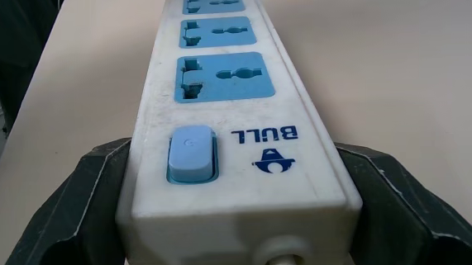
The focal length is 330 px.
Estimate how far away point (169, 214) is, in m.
0.070
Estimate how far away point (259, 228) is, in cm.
7.1
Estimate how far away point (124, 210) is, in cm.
7.0
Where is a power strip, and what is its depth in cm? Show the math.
Position in the image: (227, 126)
Edges: (135, 125), (334, 144)
Apparent size = √((334 - 135)² + (144 - 125)²) = 200 px
Physical size ≈ 5.3 cm
Distance from the camera = focal length × physical size / apparent size = 330 × 5.3 / 200 = 8.7 cm
